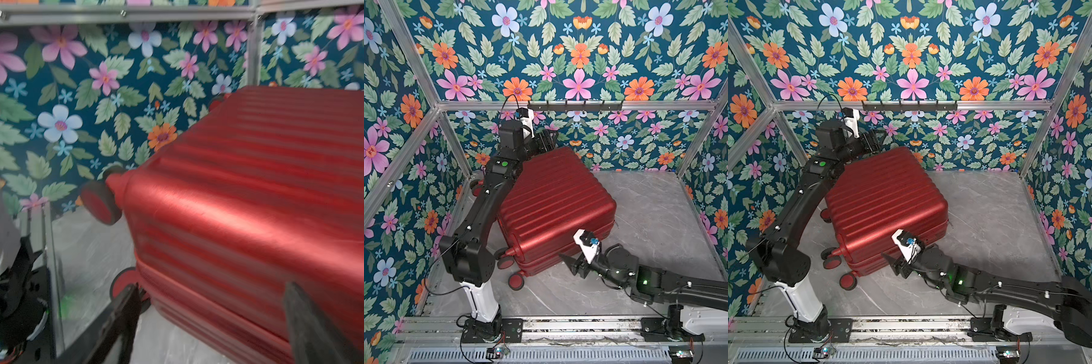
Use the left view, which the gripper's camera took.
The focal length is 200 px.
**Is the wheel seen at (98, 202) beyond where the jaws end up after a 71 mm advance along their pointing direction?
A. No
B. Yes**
B

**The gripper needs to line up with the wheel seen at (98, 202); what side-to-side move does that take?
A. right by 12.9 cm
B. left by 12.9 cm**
B

